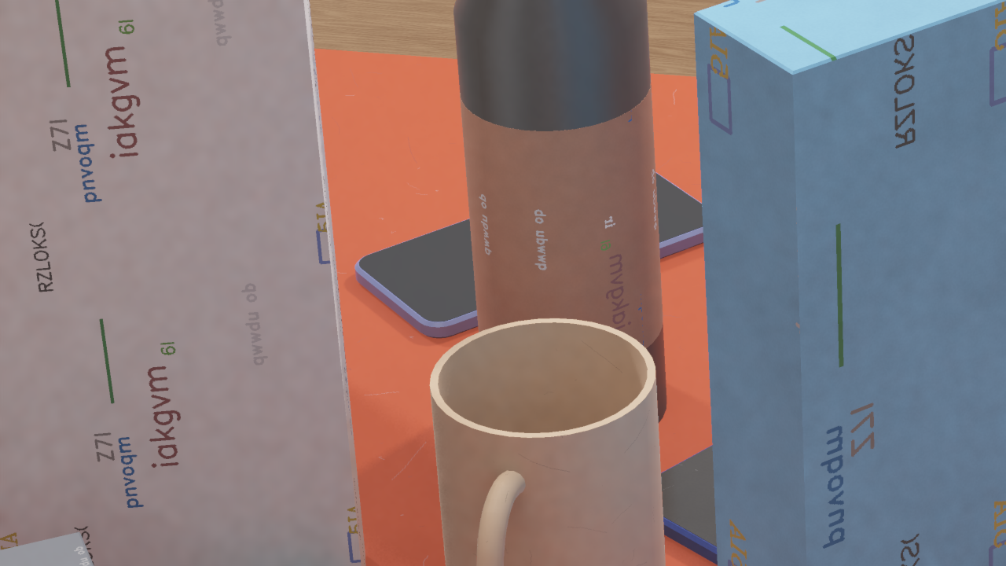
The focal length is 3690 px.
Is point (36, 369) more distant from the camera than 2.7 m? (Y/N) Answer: N
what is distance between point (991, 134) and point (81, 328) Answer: Roughly 0.35 m
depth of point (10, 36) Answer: Roughly 1.27 m
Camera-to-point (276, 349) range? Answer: Roughly 1.34 m
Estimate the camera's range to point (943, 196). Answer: Roughly 1.19 m
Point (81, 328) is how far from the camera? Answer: Roughly 1.33 m
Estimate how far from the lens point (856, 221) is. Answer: Roughly 1.17 m
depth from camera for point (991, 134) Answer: Roughly 1.19 m
